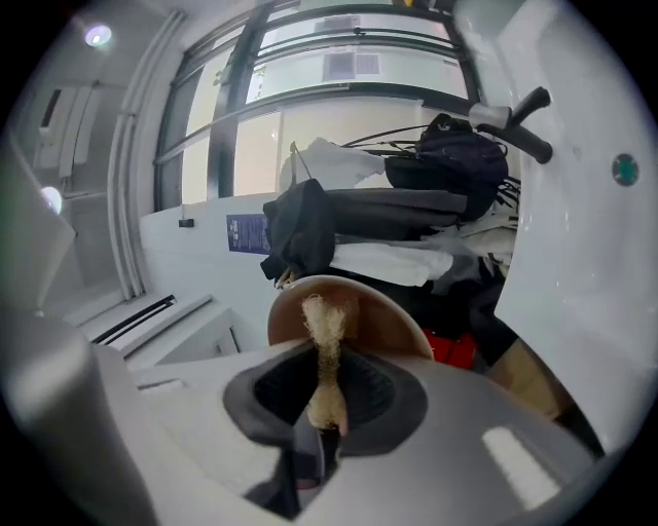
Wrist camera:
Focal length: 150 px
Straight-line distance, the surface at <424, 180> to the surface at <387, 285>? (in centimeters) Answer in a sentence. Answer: The distance separating the surface at <424, 180> and the surface at <387, 285> is roughly 46.6 cm.
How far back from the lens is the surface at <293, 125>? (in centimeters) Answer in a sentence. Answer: The camera is separated from the surface at <293, 125> by 113.0 cm.
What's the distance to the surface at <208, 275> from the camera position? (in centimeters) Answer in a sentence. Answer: Relative to the camera, the surface at <208, 275> sits at a depth of 135.1 cm.
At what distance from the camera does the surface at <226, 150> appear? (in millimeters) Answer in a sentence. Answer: Looking through the camera, the surface at <226, 150> is about 1265 mm away.
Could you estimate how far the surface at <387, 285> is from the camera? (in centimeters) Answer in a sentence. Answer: The surface at <387, 285> appears at a camera distance of 58.0 cm.
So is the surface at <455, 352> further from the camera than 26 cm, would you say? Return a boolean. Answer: True
